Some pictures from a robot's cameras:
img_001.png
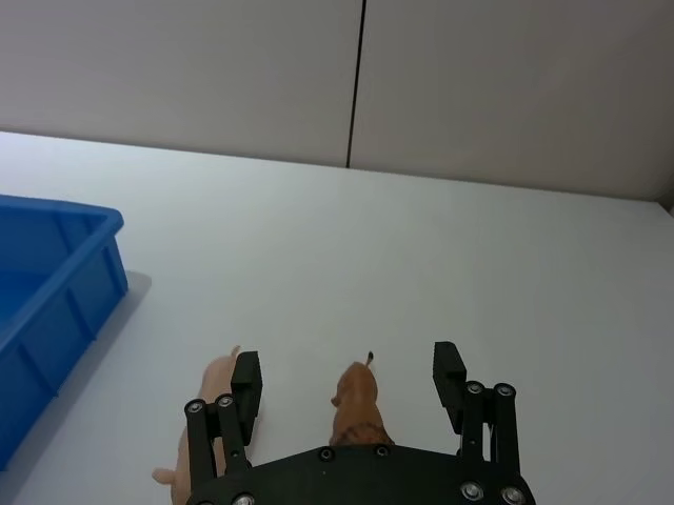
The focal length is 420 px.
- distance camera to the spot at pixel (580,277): 411 mm
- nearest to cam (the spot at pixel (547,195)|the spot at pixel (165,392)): the spot at pixel (165,392)
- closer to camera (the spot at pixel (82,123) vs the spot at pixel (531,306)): the spot at pixel (531,306)
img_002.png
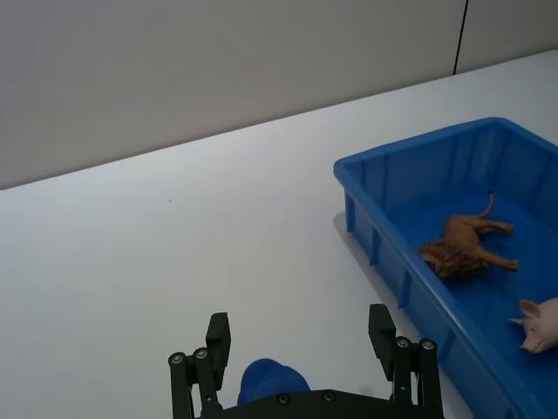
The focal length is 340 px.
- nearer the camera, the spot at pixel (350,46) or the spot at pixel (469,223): the spot at pixel (469,223)
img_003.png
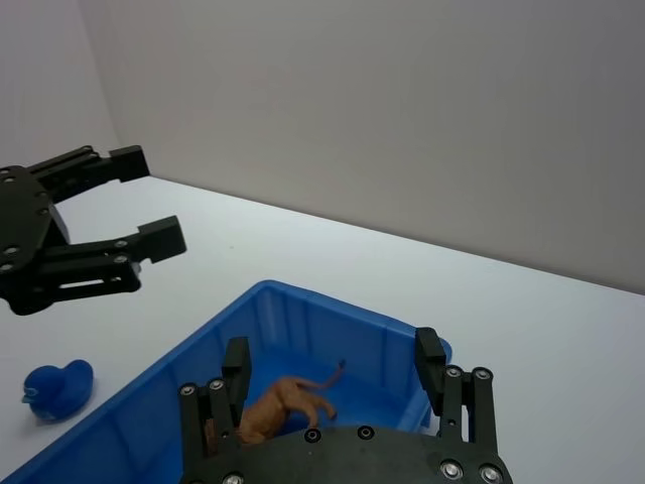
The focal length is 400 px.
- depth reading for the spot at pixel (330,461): 96 mm
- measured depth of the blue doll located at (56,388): 321 mm
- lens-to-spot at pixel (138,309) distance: 463 mm
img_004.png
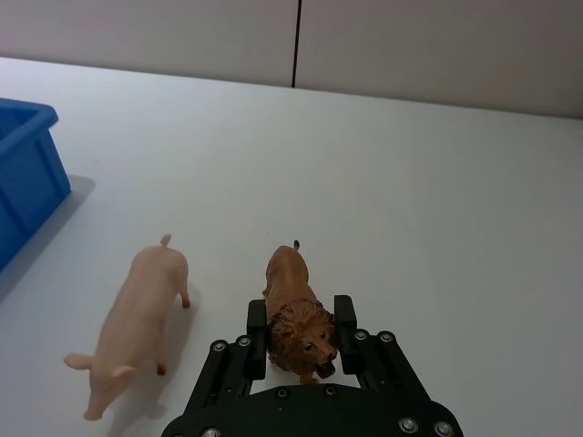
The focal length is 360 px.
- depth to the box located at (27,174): 249 mm
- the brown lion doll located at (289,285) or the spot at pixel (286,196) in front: the brown lion doll located at (289,285)
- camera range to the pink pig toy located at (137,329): 168 mm
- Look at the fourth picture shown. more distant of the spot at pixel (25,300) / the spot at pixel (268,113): the spot at pixel (268,113)
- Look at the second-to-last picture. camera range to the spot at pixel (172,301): 467 mm
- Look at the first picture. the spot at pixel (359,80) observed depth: 484 mm
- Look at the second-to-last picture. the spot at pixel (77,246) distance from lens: 176 mm
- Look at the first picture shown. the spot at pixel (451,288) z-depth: 383 mm
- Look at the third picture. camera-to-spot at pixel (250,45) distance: 554 mm
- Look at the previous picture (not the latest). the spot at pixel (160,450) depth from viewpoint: 290 mm
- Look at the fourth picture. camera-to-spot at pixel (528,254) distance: 293 mm
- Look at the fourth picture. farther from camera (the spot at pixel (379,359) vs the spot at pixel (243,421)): the spot at pixel (379,359)
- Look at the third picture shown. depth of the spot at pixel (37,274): 167 mm
